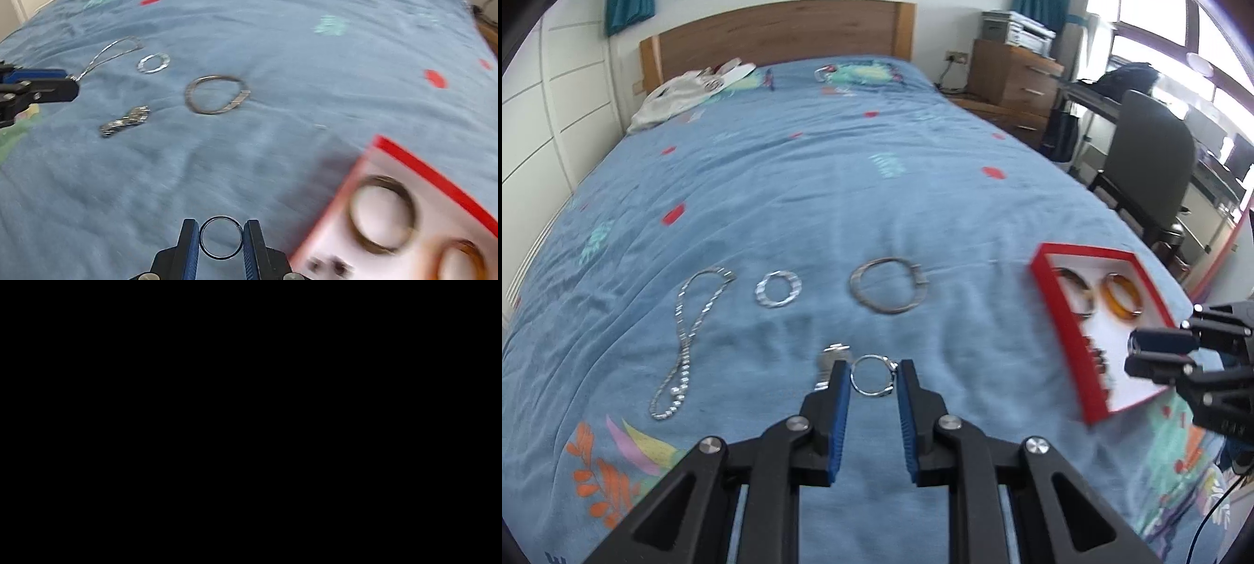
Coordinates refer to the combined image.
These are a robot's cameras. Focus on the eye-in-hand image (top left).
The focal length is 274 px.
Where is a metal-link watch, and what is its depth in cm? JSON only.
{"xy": [126, 121], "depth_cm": 29.3}
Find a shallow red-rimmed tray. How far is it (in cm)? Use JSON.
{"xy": [440, 183], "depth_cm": 19.1}
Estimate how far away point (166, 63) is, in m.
0.34
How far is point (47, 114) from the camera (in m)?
0.31
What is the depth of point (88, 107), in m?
0.31
